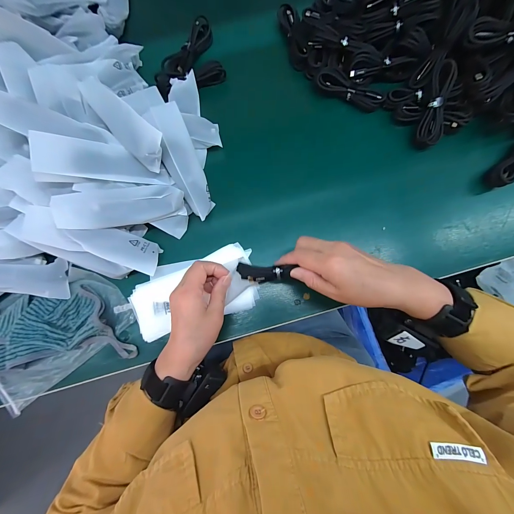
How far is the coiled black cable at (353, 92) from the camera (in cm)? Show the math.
Opposite edges: (316, 73), (381, 106)
True size ≈ 11.7 cm
Size in the image = √((381 − 316)² + (106 − 73)²) = 73 px
Focal length ≈ 250 px
Distance = focal length × true size ÷ size in the image = 250 × 11.7 ÷ 73 = 40.1 cm
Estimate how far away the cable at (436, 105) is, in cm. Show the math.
Opposite edges: (450, 58), (424, 149)
True size ≈ 14.0 cm
Size in the image = √((450 − 424)² + (149 − 58)²) = 95 px
Distance = focal length × true size ÷ size in the image = 250 × 14.0 ÷ 95 = 36.8 cm
